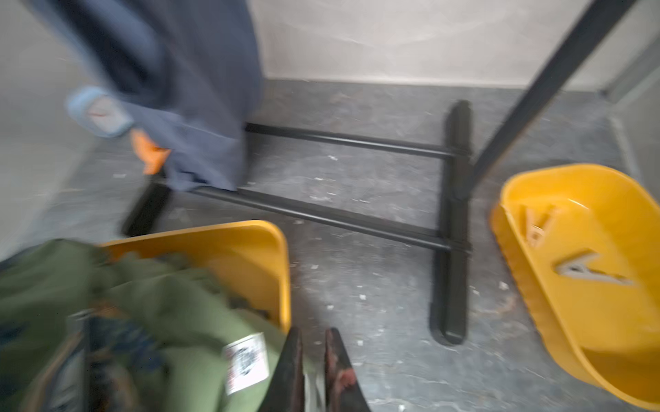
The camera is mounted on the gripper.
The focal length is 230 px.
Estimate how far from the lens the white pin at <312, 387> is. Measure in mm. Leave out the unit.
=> 64
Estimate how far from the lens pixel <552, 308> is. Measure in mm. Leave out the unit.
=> 257
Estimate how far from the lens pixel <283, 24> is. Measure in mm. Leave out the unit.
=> 507
